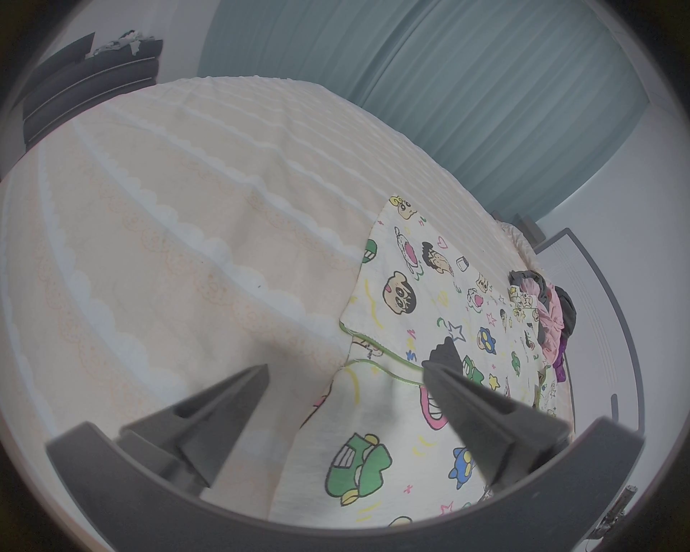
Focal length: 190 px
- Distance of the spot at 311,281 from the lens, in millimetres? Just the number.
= 134
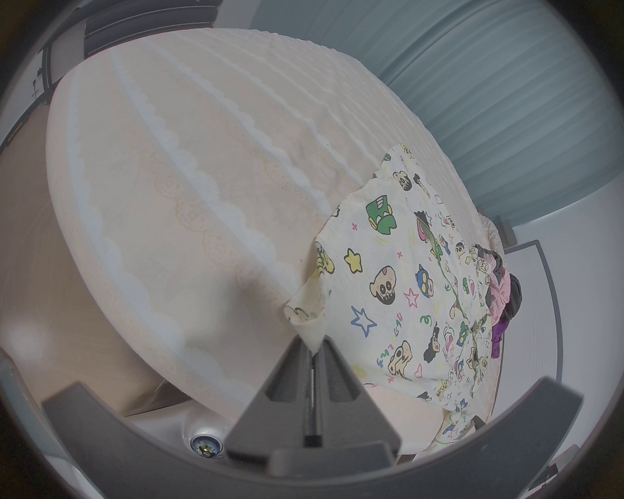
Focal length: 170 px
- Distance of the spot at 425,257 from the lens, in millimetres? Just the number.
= 212
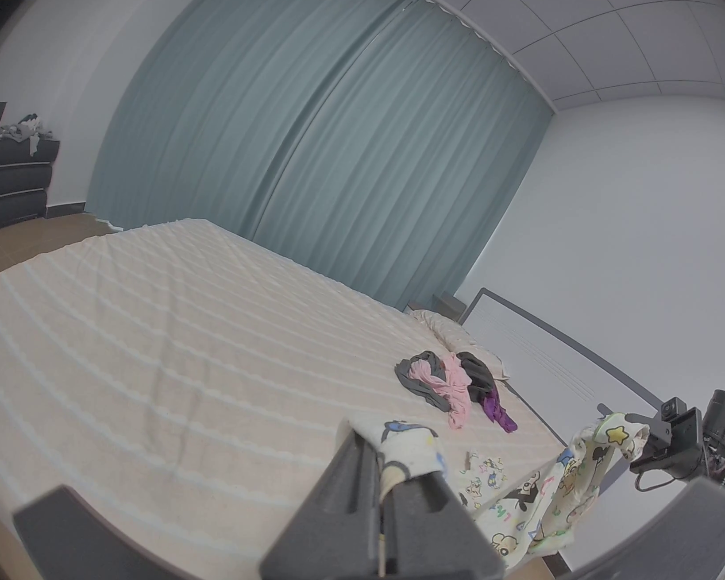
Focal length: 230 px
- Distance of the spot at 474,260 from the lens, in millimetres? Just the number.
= 1926
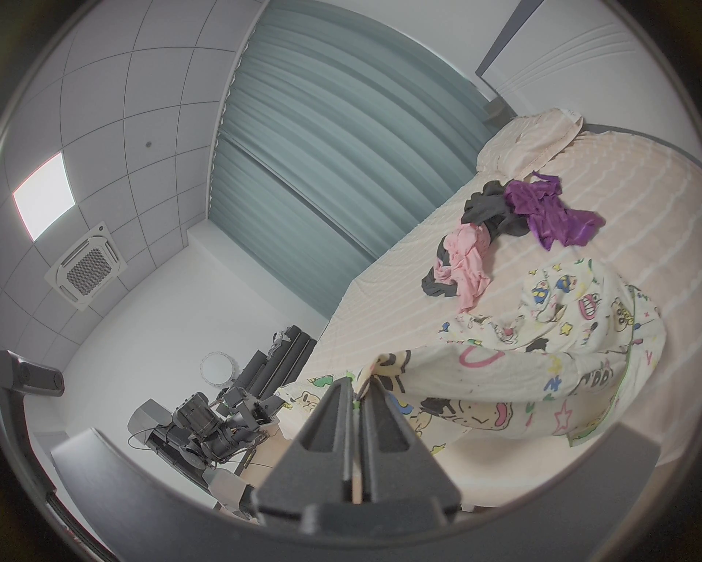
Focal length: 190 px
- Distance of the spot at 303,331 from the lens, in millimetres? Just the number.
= 2868
